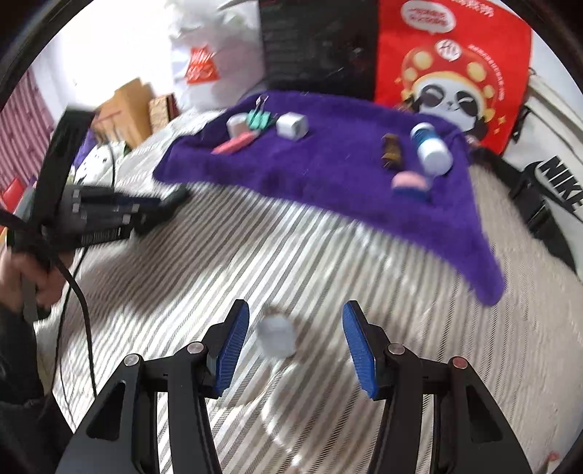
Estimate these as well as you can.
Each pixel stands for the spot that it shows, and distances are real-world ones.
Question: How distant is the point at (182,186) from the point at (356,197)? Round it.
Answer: ~19 cm

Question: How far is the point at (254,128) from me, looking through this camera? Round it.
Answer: ~30 cm

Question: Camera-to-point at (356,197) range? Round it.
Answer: ~16 cm

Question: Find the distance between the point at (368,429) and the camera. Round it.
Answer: ~10 cm

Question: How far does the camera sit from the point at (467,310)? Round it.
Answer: ~13 cm

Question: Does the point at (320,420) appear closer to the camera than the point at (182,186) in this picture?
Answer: yep

